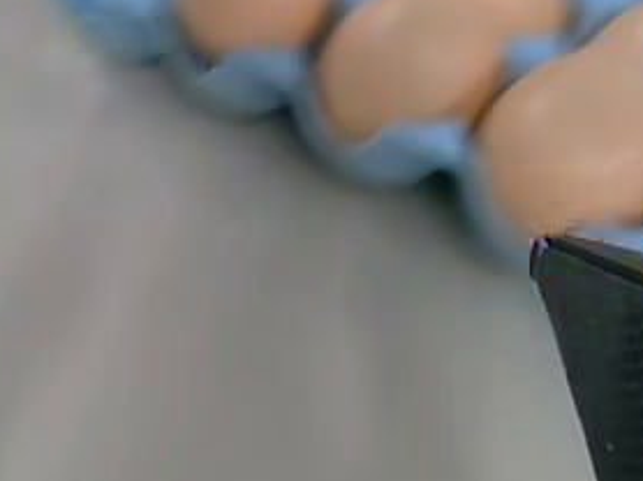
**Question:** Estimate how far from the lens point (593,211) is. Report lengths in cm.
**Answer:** 20.6

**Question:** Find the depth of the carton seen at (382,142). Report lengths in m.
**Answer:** 0.220

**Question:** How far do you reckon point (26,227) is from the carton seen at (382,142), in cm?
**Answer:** 8.8

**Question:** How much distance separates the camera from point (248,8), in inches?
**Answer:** 9.1

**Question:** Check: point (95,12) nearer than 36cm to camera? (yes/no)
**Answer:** yes

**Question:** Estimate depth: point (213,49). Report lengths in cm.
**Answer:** 24.1

